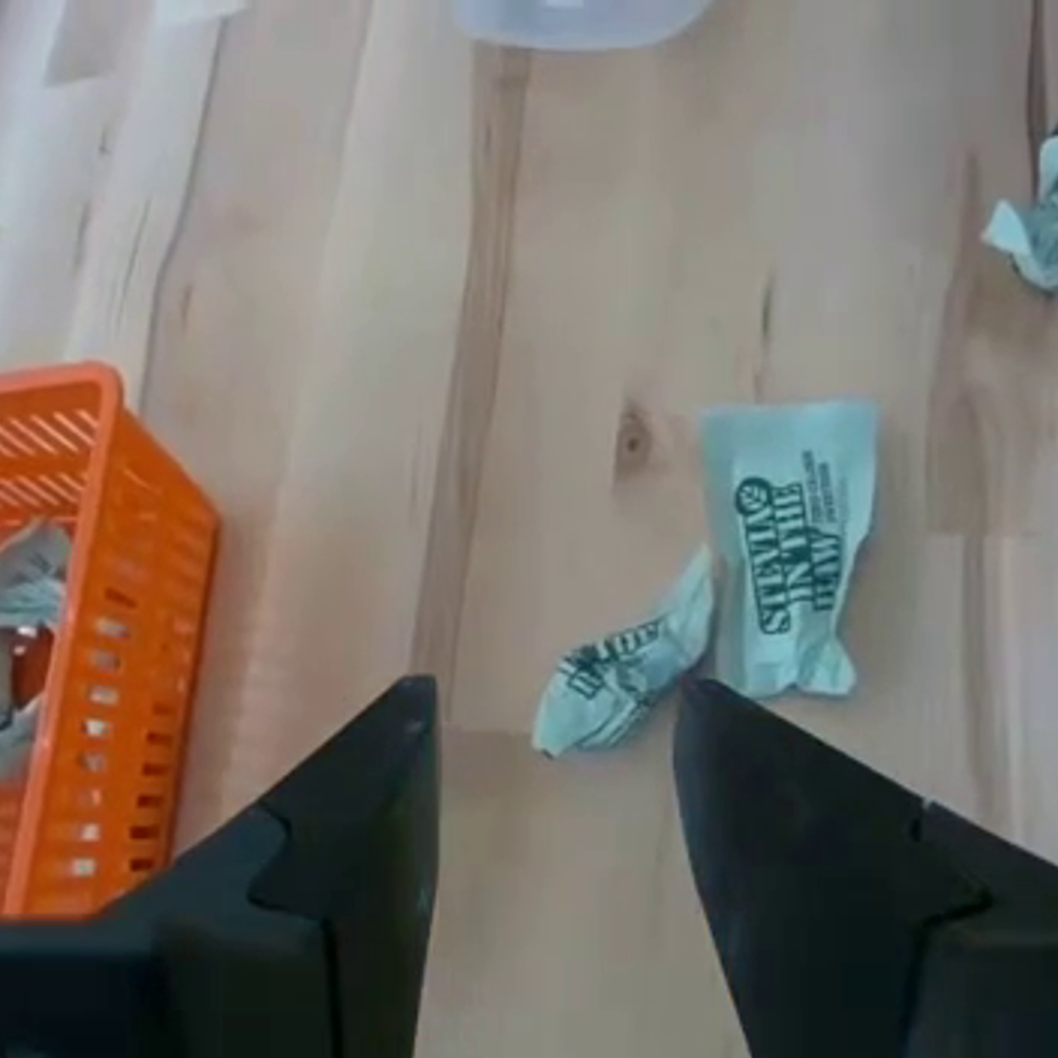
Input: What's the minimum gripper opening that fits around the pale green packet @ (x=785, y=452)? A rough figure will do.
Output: 0.03 metres.
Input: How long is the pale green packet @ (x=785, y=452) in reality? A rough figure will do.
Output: 0.06 metres.
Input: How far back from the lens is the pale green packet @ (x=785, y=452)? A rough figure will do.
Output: 0.20 metres.
